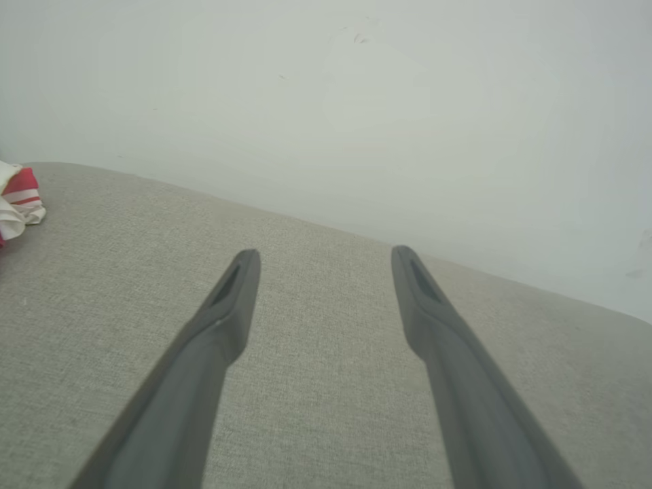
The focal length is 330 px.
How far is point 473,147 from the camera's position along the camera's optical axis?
59.3 cm

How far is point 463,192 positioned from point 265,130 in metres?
0.396

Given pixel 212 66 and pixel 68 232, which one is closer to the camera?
pixel 68 232

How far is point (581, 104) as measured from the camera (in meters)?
0.545

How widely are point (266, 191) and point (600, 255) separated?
2.420ft

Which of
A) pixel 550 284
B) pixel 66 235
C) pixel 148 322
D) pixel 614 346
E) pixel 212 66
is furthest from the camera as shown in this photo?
pixel 550 284

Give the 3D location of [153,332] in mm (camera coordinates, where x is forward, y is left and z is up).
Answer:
(257, 131, -67)

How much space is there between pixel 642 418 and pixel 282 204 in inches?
23.90

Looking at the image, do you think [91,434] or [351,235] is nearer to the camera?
[91,434]

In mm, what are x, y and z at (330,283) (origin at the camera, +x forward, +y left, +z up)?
(364, -5, -42)

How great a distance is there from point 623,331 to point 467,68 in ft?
1.623

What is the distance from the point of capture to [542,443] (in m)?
0.052

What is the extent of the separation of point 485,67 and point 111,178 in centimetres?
59.9

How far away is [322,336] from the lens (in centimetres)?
29.6

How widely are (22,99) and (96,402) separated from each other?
674mm

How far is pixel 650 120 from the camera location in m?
0.549

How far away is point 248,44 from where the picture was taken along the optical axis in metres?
0.532

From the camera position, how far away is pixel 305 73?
0.548m

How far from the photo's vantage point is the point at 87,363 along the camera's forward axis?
224mm

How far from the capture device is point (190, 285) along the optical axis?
1.008 feet

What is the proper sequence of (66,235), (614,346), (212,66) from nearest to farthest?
(66,235)
(614,346)
(212,66)

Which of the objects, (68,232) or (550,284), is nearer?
(68,232)

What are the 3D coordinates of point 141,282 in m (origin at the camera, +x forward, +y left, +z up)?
(0.295, 0.161, -0.033)
